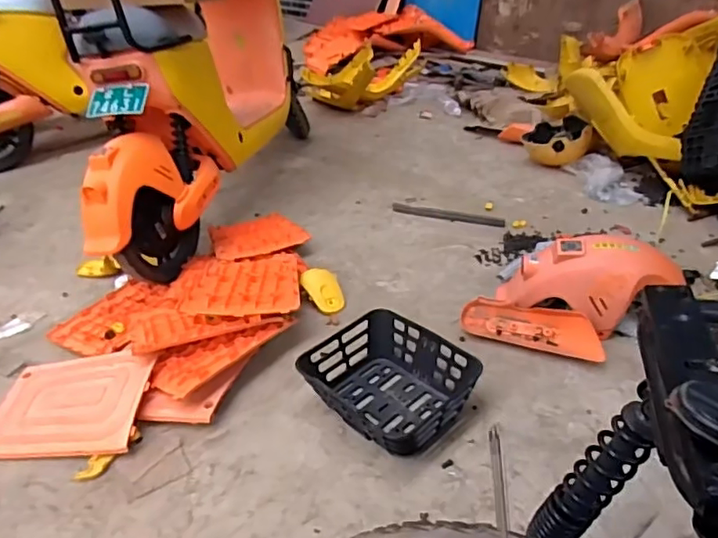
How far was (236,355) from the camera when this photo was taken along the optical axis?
4.111 feet

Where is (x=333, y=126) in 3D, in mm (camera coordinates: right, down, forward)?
(-126, -718, 2829)

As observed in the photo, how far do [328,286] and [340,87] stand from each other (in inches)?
64.25

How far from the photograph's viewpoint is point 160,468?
44.30 inches

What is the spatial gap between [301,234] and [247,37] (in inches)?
37.41

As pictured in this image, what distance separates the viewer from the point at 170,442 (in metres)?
1.18

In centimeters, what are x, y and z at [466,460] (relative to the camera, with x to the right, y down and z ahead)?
(20.6, 36.8, 106.0)

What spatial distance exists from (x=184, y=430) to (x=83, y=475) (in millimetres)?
196

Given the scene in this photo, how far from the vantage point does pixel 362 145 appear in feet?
8.29

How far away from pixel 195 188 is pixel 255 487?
0.89 meters

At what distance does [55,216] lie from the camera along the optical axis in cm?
220.8

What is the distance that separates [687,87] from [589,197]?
0.59m

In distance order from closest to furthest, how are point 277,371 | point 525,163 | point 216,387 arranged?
point 216,387 → point 277,371 → point 525,163

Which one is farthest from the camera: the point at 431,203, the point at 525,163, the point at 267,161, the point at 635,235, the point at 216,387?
the point at 267,161

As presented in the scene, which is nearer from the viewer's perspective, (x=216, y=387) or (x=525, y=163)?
(x=216, y=387)

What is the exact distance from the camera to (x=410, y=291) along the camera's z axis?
158.2 cm

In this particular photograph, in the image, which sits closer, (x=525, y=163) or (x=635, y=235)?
(x=635, y=235)

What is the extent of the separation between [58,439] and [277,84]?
157.1 centimetres

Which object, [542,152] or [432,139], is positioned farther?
[432,139]

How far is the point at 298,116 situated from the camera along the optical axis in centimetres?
250.6

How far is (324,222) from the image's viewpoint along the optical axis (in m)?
1.93

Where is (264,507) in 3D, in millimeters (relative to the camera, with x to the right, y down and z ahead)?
(-169, 430, 1026)

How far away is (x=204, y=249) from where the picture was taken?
1.81m
